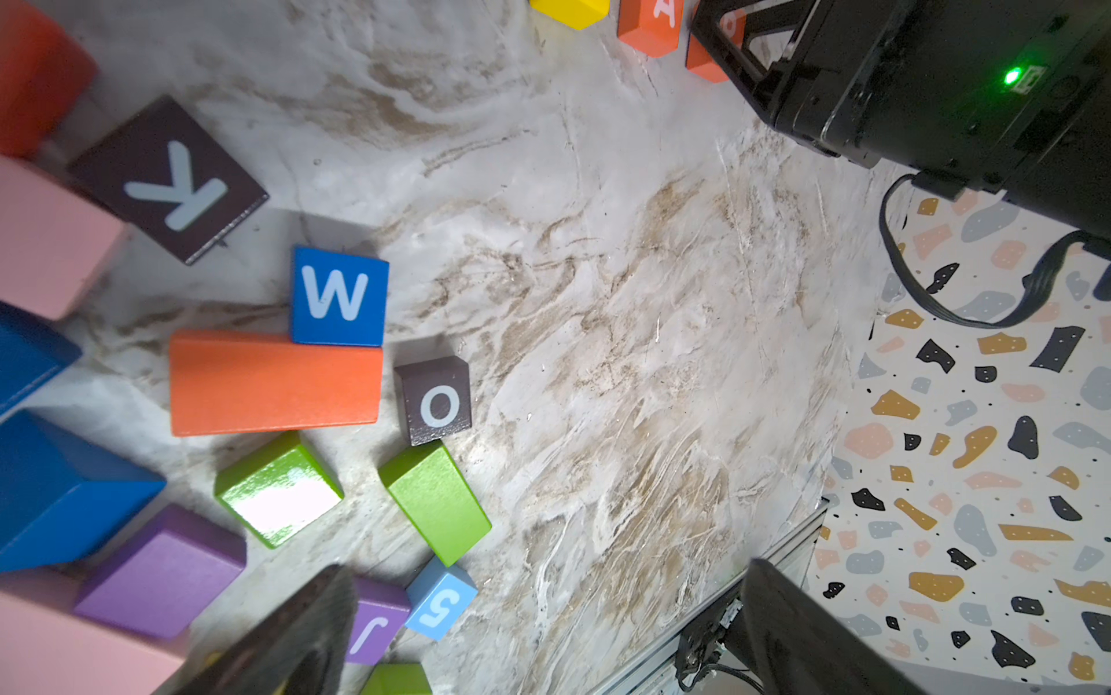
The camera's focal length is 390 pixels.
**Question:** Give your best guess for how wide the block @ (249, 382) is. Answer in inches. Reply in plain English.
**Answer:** For the block @ (249, 382), the width is 1.2 in.

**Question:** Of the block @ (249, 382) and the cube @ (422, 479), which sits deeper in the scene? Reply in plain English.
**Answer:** Comparing how far the block @ (249, 382) and the cube @ (422, 479) are from the camera, the farther is the cube.

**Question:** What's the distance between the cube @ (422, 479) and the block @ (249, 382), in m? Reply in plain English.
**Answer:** The distance of the cube @ (422, 479) from the block @ (249, 382) is about 0.075 m.

